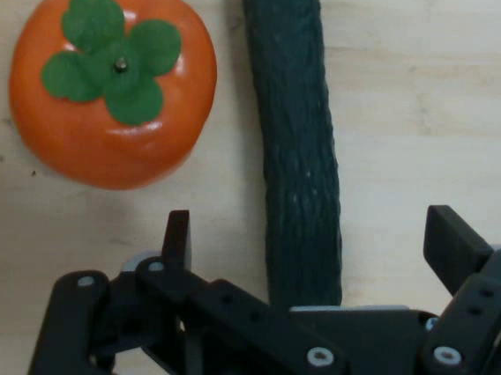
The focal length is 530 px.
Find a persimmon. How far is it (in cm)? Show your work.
Location: (114, 77)
Edge pixels: (15, 50), (208, 114)
Size in the image = √((208 − 15)² + (114 − 50)²) = 203 px
True size ≈ 7.9 cm
Distance from the camera = focal length × true size ÷ size in the image = 530 × 7.9 ÷ 203 = 20.6 cm
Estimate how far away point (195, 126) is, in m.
0.22
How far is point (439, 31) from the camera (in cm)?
28.7
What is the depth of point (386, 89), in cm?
27.6
